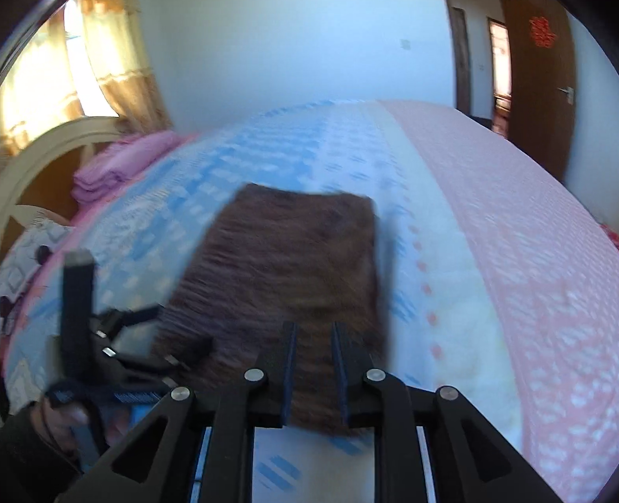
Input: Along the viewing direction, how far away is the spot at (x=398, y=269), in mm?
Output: About 224 millimetres from the camera.
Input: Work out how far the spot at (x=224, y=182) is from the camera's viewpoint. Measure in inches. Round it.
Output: Estimated at 20 inches.
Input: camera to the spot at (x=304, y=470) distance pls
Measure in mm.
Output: It's roughly 111 millimetres from the lens.
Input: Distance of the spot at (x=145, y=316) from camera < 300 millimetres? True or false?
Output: true
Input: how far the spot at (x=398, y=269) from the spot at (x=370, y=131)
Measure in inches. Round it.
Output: 20 inches
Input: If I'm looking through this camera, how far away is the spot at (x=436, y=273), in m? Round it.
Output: Looks like 0.22 metres.
